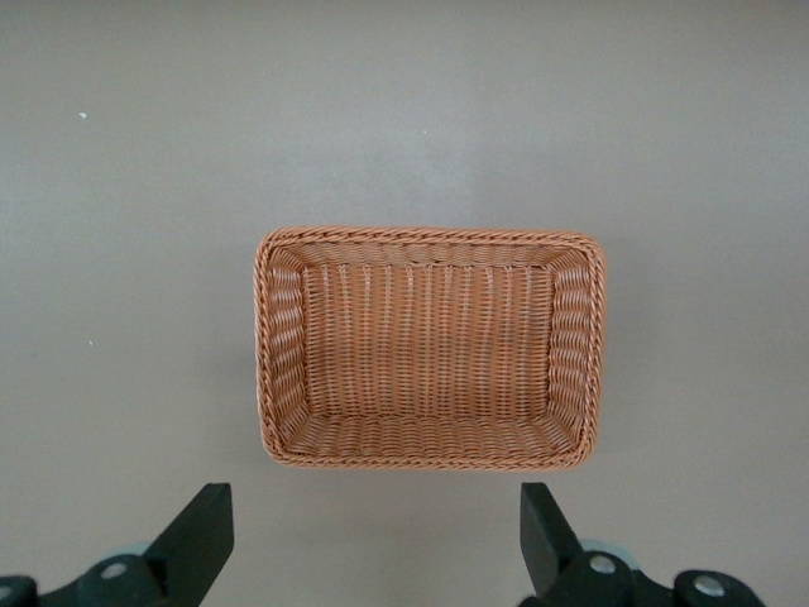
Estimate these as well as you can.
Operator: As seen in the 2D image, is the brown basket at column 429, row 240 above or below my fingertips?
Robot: above
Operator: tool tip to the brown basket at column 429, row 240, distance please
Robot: 13.1 in
